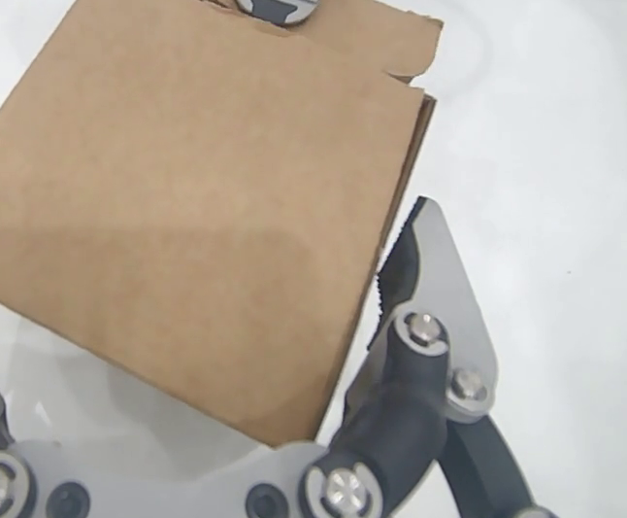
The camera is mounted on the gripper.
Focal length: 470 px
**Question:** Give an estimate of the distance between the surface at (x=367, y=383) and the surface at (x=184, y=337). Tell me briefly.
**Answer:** Around 1.4 inches.

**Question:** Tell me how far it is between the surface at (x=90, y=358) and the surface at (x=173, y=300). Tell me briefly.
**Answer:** roughly 2.9 inches

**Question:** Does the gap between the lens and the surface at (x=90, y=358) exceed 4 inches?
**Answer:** Yes

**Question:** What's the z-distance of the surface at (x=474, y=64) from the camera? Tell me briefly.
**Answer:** 8.6 inches, roughly.

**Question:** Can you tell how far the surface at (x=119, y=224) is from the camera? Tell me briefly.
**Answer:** Maybe 3.5 inches.

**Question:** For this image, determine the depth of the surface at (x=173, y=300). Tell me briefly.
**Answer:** About 3.7 inches from the camera.

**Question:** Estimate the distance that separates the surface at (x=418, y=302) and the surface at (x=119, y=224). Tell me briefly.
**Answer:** Just about 2.4 inches.

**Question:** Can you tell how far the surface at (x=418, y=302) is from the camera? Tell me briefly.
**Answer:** 4.1 inches.

